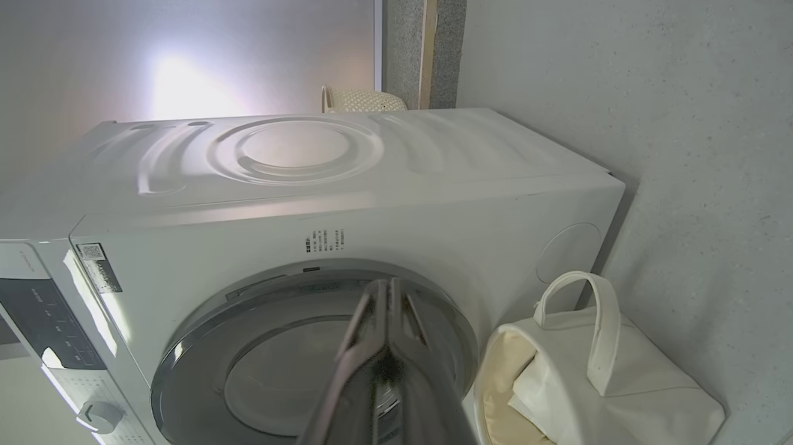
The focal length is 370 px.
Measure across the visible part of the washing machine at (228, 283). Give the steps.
True span ≈ 77.8 cm
Edge pixels: (42, 370), (544, 138)
Apparent span = √((544 − 42)² + (370 − 138)²) = 553 px
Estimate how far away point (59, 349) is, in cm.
42.3
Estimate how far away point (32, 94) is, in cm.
93.9
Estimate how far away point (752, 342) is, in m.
0.39
